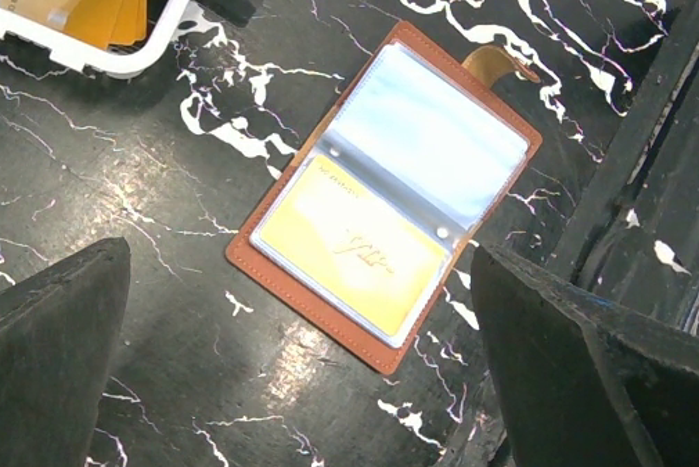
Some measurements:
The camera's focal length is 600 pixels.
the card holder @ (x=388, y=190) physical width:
10.2 centimeters
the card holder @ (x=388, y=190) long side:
15.5 centimeters
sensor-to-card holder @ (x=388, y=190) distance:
31.4 centimeters
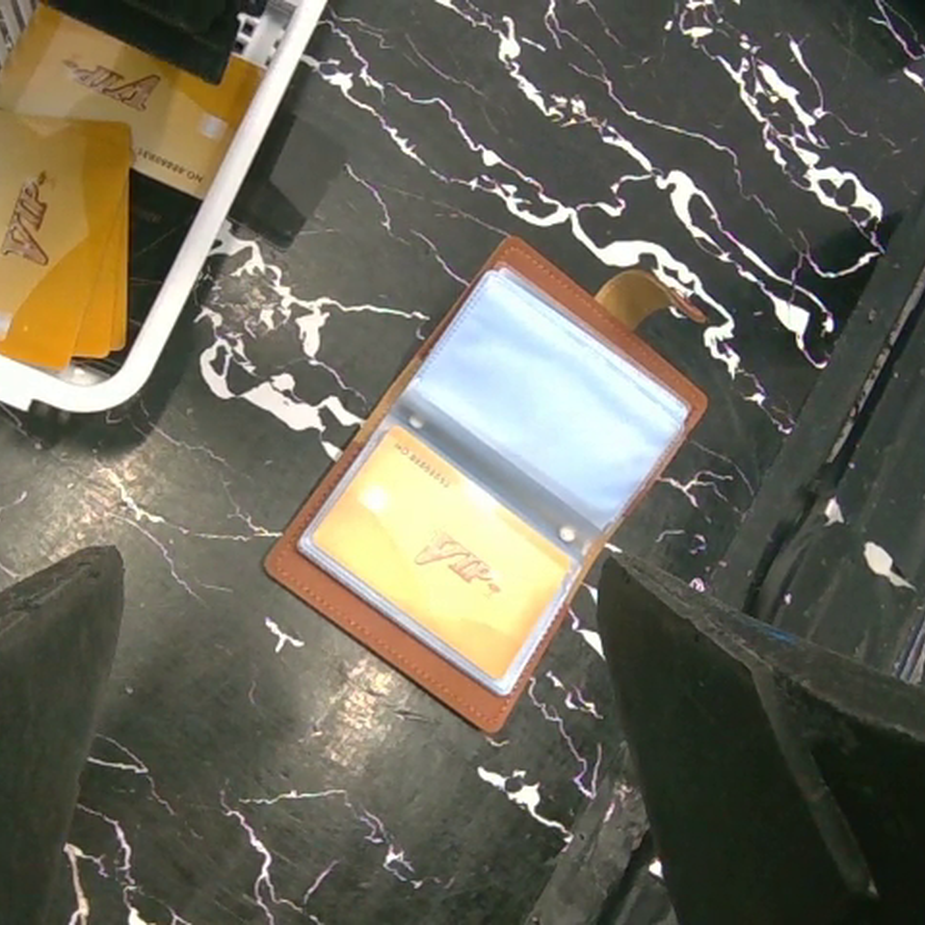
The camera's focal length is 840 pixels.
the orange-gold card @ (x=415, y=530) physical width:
5.4 centimeters
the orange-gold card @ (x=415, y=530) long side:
8.8 centimeters
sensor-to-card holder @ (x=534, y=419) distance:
31.2 centimeters
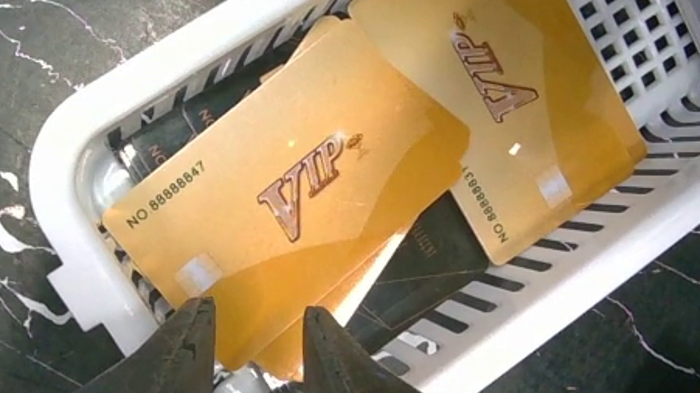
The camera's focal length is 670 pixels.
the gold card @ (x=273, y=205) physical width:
5.2 centimeters
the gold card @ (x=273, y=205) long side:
8.8 centimeters
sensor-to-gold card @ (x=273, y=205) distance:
17.4 centimeters
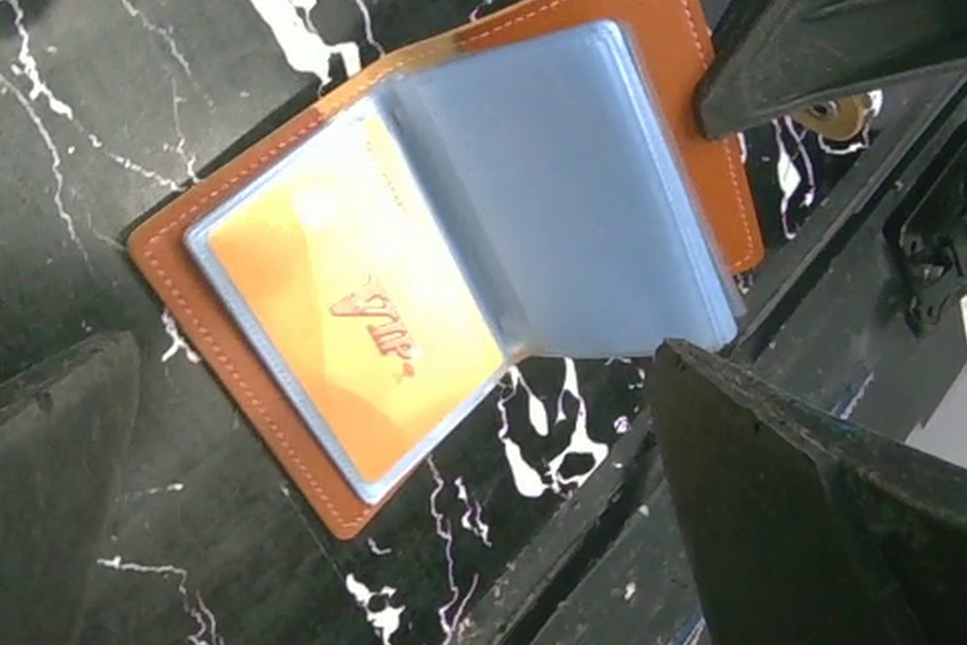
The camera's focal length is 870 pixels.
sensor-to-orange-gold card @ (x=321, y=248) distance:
21.7 centimeters
